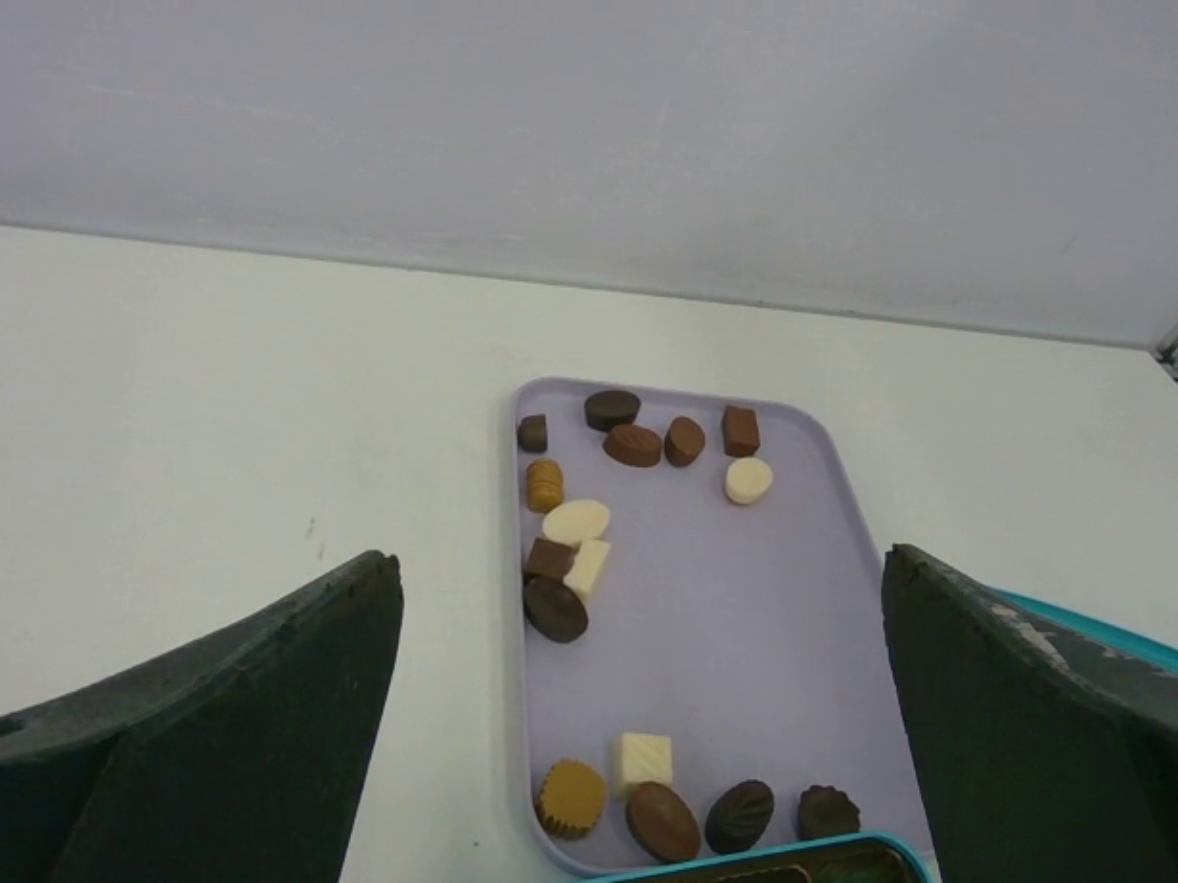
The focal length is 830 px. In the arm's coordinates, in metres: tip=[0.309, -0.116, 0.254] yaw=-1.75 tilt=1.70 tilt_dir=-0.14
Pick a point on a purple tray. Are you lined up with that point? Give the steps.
Purple tray: at (724, 659)
Going straight down, the gripper lands: below the image
Gap right in the image ~ 0.105 m
Gap up in the image ~ 0.149 m
Image right, in the arm's axes = (cos(yaw), sin(yaw)) = (cos(-1.75), sin(-1.75)) = (-0.178, -0.984)
Image up, in the arm's axes = (-sin(yaw), cos(yaw)) = (0.984, -0.178)
Move = gap right * image right + gap up * image up = 0.105 * (-0.178, -0.984) + 0.149 * (0.984, -0.178) = (0.128, -0.130) m
Target = tip + move = (0.309, -0.116) + (0.128, -0.130) = (0.437, -0.246) m
Distance to move = sqrt(0.128**2 + (-0.130)**2) = 0.182 m
Lined up (within 0.02 m)? 0.182 >= 0.02, so no
